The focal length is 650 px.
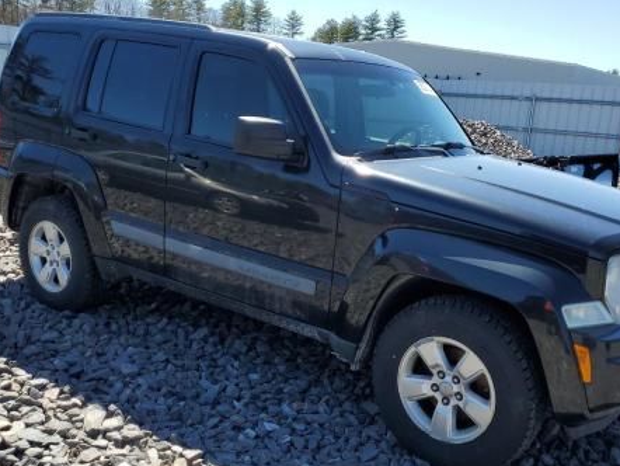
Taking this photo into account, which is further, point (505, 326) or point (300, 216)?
point (300, 216)

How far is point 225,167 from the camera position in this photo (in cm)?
393

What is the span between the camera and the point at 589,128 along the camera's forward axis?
19.2 metres

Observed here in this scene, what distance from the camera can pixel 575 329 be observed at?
2769mm

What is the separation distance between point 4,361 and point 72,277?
2.83ft

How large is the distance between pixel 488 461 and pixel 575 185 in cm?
164

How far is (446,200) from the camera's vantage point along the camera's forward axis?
10.3 ft

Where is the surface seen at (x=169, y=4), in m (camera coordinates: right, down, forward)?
(-14.20, -23.08, 67.87)

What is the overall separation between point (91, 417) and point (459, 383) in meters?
1.93

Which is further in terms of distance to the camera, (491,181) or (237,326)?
(237,326)

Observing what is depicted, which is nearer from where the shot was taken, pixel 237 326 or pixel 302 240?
pixel 302 240

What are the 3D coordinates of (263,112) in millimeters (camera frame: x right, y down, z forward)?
(-273, -703, 3883)

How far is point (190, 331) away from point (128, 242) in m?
0.76

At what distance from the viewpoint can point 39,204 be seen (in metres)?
5.04

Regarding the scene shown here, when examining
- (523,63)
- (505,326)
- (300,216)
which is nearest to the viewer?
(505,326)

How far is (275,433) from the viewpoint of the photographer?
351cm

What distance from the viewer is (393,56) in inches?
1570

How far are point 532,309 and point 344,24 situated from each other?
7509cm

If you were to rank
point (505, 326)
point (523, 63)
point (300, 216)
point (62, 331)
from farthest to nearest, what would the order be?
point (523, 63), point (62, 331), point (300, 216), point (505, 326)

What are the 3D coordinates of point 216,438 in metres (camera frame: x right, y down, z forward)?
(-0.49, 1.08, 3.44)

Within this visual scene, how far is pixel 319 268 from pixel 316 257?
0.06 meters

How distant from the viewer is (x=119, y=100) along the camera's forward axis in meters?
4.57

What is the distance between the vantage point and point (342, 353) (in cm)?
350
